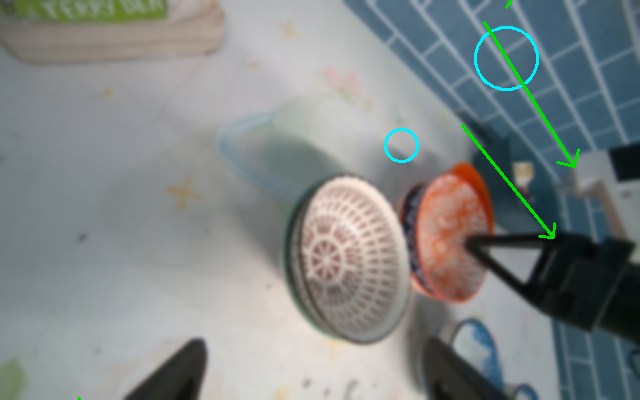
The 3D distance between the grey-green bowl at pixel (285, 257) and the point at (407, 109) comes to 33.4 cm.
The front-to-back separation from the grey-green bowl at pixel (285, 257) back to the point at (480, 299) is 23.8 cm.
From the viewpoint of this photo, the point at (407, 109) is 36.5 cm away.
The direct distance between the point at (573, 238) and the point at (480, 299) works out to 24.8 cm.
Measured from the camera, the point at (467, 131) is 47.0 cm away.
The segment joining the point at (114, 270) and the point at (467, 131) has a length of 59.2 cm.
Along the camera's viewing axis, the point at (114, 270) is 14.6 cm out.
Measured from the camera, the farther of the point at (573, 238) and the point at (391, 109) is the point at (391, 109).
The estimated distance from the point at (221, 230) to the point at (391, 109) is 30.0 cm.
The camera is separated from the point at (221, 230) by 18.3 cm.
